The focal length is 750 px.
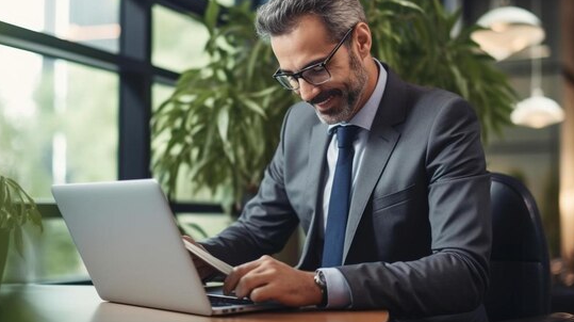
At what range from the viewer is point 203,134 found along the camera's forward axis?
9.66 feet

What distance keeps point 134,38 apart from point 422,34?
1.21m

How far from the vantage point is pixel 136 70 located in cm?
312

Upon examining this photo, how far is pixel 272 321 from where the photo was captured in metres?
1.14

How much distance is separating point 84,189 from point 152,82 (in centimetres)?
196

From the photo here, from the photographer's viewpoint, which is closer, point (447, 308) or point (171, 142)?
point (447, 308)

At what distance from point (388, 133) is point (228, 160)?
1390 millimetres

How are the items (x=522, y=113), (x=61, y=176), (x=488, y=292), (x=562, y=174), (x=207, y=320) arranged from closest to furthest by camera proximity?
(x=207, y=320), (x=488, y=292), (x=61, y=176), (x=522, y=113), (x=562, y=174)

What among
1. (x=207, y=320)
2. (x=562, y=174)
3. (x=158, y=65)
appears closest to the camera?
(x=207, y=320)

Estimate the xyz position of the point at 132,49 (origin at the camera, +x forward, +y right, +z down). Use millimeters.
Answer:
(3178, -658, -474)

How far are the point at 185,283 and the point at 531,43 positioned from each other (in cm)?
537

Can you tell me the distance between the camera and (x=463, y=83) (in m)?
2.99

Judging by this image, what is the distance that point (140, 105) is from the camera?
3146 millimetres

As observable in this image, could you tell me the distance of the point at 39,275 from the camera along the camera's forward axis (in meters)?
0.35

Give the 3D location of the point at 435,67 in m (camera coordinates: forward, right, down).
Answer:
(3.06, 0.61, -0.38)

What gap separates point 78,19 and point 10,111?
8.95ft

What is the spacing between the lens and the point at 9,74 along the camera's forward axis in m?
2.44

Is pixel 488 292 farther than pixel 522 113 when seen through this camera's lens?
No

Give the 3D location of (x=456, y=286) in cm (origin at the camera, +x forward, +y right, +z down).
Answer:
(133, 30, 22)

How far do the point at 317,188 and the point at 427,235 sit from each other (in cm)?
28

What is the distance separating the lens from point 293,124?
195 cm

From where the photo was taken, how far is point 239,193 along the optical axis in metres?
2.99

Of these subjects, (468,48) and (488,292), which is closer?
(488,292)
